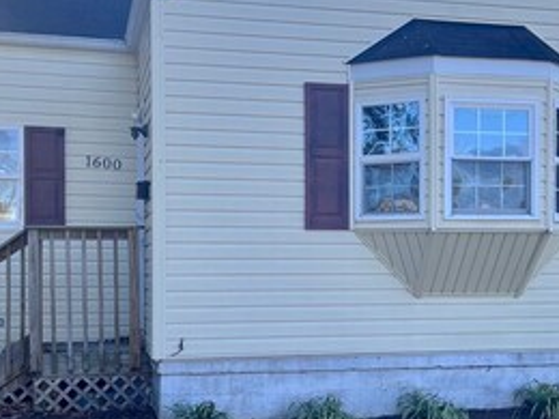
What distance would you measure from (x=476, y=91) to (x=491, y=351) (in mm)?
2629

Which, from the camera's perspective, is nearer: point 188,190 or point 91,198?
point 188,190

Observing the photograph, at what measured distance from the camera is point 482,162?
851cm

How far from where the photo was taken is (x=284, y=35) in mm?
8854

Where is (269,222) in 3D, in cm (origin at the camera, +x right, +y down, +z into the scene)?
(-8, 13, 877)

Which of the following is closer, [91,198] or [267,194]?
[267,194]

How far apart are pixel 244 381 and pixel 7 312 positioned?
2479mm

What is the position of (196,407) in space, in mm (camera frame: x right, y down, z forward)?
(-743, 1802, 8346)

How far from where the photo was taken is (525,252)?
873 cm

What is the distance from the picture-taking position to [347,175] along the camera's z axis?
8.89 metres

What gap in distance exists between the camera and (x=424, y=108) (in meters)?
8.51

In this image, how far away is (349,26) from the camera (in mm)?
8959

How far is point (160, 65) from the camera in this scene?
8597 millimetres

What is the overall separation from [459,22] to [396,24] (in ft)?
2.12

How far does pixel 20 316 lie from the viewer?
967 cm

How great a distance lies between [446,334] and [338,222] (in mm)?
1574

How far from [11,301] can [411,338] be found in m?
4.34

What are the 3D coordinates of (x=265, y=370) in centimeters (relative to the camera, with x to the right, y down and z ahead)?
(-13, 154, 872)

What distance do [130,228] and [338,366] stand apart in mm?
2440

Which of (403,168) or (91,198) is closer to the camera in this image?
(403,168)

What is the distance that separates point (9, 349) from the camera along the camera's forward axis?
9161 millimetres
